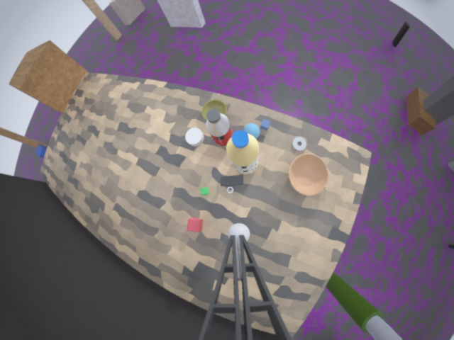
Side offset from my fingertips to the bowl at column 308, row 174? -> Right 222 mm
Tell me the sideways distance I'd have to cover to line up with the block at column 204, row 190. -> Left 64 mm
Exercise: find the lateral displacement from the fingertips to the bottle at column 242, row 152. -> Right 25 mm
How far do I shift left or right to line up with the bottle at column 218, row 127? -> Left 22 mm
am I lined up on the ball at column 252, row 129 to within 40 mm
Reply YES or NO. -> NO
How far must I push the gripper forward so the fingertips line up with the block at column 231, row 180? -> 317 mm
In the photo, does the ball at column 239, row 231 appear to the left of the hand? Reply YES or NO. -> NO
